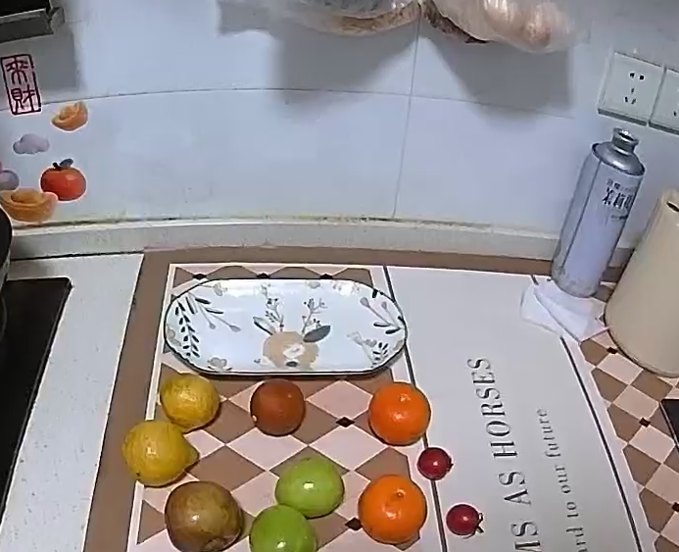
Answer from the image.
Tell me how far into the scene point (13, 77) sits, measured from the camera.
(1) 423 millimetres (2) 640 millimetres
(2) 640 millimetres
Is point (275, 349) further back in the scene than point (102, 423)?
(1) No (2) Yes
(2) Yes
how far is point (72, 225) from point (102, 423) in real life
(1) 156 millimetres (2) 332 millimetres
(2) 332 millimetres
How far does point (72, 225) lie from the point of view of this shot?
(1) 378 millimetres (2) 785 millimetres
(2) 785 millimetres
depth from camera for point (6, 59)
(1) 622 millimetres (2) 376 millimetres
(1) 622 millimetres
